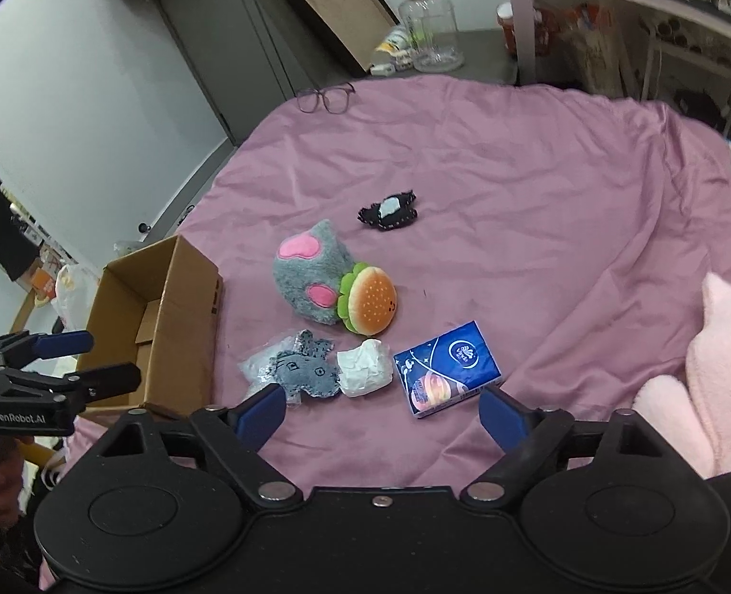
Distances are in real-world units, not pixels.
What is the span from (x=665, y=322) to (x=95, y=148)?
5.432ft

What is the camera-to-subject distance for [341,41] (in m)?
0.672

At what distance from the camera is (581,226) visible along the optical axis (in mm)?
312

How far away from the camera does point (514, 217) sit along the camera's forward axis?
0.341 m

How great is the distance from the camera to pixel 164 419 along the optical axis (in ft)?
0.906

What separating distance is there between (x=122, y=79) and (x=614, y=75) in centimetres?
167.4

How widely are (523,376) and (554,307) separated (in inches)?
3.05

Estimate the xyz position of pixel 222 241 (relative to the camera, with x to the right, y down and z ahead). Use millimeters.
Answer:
(-203, -79, 472)

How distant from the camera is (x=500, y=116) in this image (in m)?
0.439

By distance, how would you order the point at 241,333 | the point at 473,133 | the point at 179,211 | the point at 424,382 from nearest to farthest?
the point at 424,382 < the point at 241,333 < the point at 473,133 < the point at 179,211

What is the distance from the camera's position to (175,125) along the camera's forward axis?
1.302 meters

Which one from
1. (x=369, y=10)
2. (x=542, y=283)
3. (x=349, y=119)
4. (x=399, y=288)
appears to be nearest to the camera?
(x=542, y=283)

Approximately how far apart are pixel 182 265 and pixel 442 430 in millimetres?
303

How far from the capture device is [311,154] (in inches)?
20.31

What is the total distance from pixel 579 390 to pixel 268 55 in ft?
4.755

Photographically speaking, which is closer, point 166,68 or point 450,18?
point 450,18

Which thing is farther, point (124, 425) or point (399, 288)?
point (399, 288)

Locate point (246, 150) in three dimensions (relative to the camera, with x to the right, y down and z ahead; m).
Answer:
(-0.223, -0.272, 0.595)

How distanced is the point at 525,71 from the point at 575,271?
1.960ft

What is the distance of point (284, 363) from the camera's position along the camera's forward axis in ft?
0.963

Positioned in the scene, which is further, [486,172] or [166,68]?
[166,68]

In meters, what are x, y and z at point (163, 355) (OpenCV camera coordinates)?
(-0.190, 0.053, 0.292)

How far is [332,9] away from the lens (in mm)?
658
